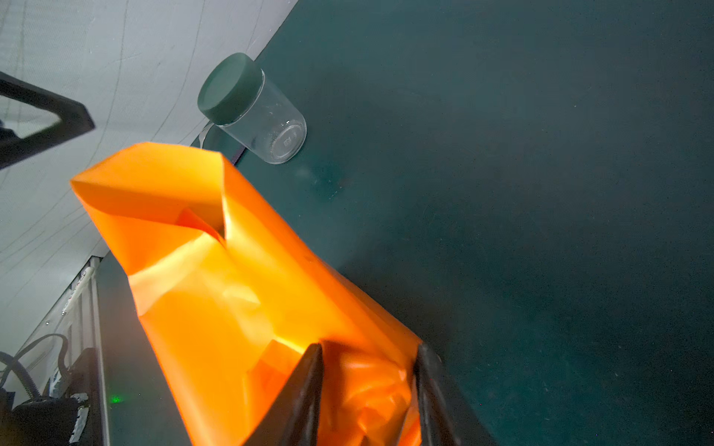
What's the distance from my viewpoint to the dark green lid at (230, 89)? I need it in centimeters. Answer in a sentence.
Looking through the camera, the dark green lid at (230, 89) is about 27.6 centimeters away.
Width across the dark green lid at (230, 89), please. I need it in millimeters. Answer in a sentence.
The real width of the dark green lid at (230, 89) is roughly 81 millimeters.
